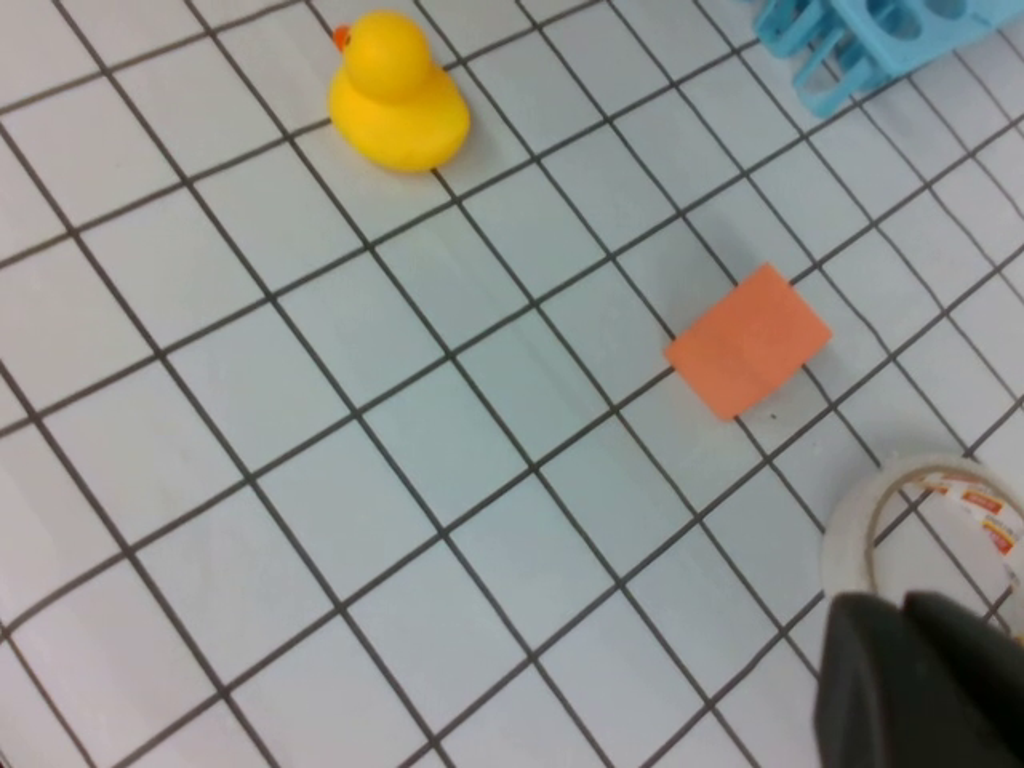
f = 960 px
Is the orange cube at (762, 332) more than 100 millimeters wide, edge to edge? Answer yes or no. no
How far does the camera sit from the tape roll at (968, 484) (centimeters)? 36.9 centimeters.
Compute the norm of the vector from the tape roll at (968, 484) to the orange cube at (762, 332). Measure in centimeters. approx 10.9 centimeters
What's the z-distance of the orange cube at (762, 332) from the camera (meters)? It's 0.333 meters away.
